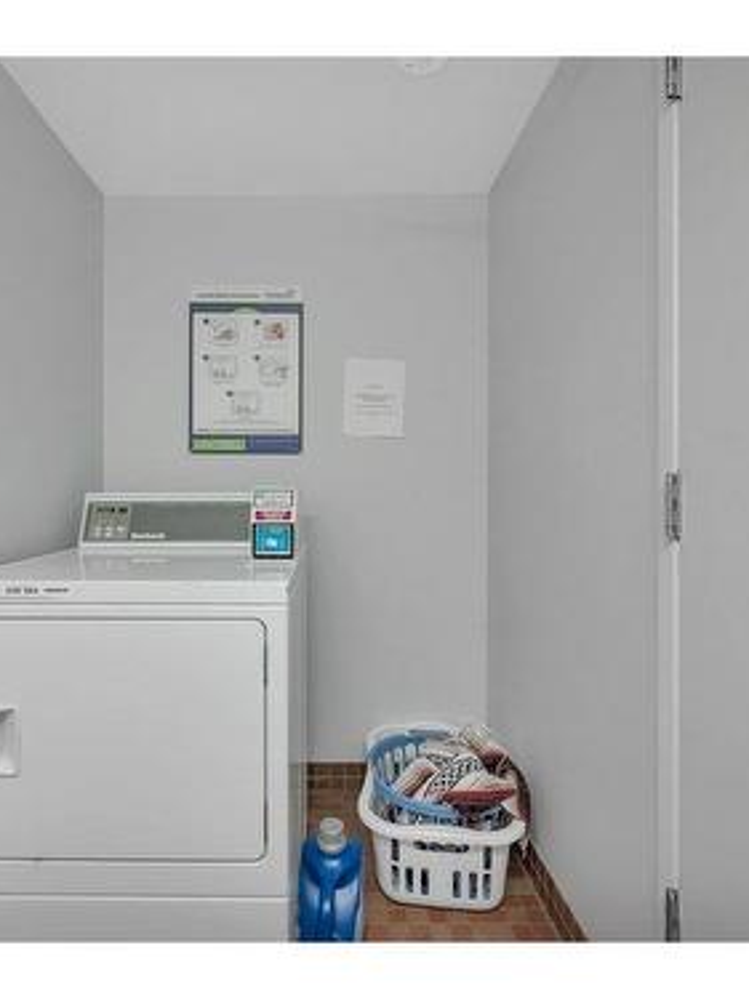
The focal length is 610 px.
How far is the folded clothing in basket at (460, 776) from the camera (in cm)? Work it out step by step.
Opposite edges: (392, 785), (524, 785)
Actual span ≈ 37.7 cm
Apparent span = 524 - 392 = 132 px
Depth = focal length * actual span / apparent span = 610 * 37.7 / 132 = 174.2 cm
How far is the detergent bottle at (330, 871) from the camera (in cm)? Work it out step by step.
Opposite edges: (332, 816), (329, 941)
Actual span ≈ 30.9 cm
Apparent span = sqrt((332 - 329)^2 + (941 - 816)^2) = 125 px
Depth = focal length * actual span / apparent span = 610 * 30.9 / 125 = 150.8 cm
